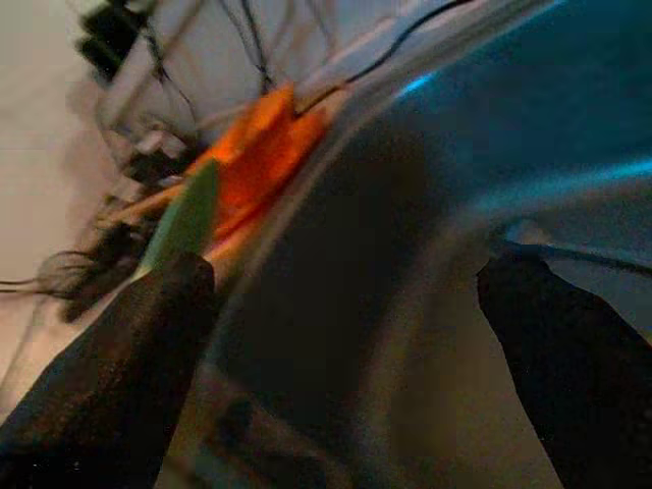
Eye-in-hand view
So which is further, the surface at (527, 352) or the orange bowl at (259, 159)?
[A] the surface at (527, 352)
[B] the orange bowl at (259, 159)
B
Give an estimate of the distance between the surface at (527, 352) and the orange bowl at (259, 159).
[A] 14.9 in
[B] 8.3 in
A
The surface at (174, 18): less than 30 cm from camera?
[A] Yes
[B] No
B
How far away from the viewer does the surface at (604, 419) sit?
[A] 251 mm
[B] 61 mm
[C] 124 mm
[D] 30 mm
B
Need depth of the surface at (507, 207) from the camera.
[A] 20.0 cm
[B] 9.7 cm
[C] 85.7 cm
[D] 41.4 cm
D
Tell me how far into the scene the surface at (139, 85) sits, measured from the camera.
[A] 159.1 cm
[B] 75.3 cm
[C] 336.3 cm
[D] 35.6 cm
B
